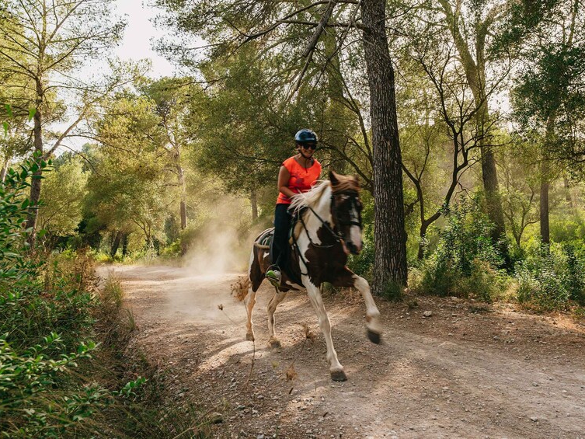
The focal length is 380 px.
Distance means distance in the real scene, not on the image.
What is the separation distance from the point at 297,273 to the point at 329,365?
1544 mm

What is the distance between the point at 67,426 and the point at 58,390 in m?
1.08

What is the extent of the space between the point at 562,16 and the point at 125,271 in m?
25.0

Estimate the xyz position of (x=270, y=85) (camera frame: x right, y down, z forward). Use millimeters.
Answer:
(-741, -4641, 13037)

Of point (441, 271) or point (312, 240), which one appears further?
point (441, 271)

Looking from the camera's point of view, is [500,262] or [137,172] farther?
[137,172]

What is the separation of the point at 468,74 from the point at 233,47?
29.4 feet

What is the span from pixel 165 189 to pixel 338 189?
36.1 metres

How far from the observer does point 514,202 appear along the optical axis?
24.2 meters

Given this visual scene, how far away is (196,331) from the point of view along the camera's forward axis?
8746 millimetres

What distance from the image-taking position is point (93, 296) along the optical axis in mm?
9059

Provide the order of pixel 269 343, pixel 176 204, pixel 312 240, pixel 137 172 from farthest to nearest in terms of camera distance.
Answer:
pixel 176 204 > pixel 137 172 > pixel 269 343 > pixel 312 240

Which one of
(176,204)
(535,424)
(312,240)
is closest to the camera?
(535,424)

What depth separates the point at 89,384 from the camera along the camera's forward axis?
506cm

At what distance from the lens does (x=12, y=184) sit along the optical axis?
302 centimetres

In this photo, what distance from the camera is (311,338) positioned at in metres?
7.01

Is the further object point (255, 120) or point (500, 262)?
point (255, 120)

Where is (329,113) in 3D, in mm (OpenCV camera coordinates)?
(1429, -4056, 14299)

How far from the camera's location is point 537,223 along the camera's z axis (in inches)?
1278

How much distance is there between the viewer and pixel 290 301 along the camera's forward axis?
12.4 metres

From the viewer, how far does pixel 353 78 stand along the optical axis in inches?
545

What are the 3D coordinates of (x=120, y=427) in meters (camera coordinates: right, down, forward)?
(-2.04, 2.48, 4.56)

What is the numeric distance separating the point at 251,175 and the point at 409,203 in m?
7.60
